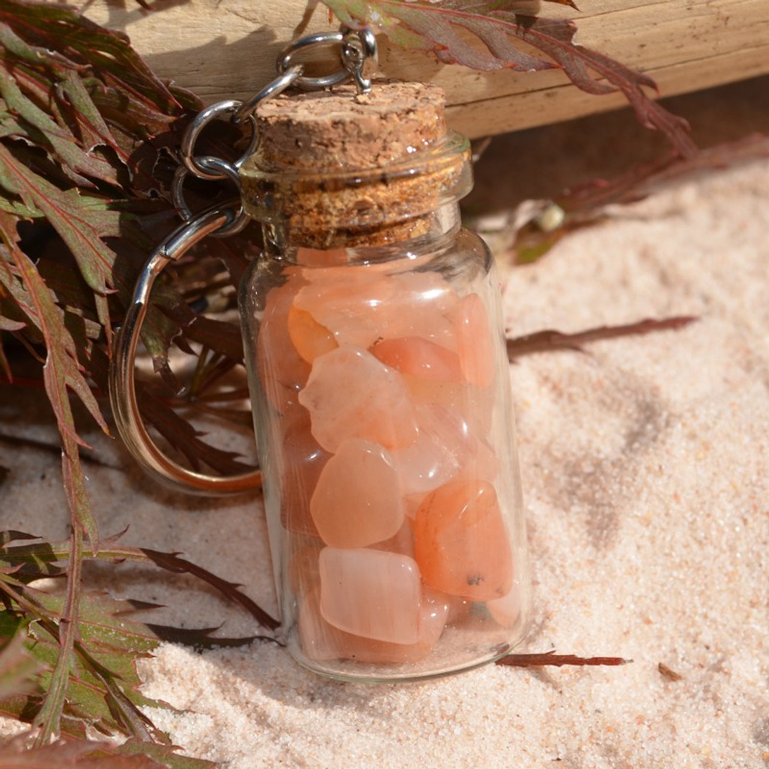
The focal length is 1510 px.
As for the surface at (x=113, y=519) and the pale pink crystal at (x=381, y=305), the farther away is the surface at (x=113, y=519).
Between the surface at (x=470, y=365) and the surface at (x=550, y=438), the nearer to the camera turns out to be the surface at (x=470, y=365).
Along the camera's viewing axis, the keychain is 13 centimetres out.
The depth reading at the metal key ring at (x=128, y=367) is 13 centimetres.
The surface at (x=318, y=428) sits 13 centimetres from the camera.
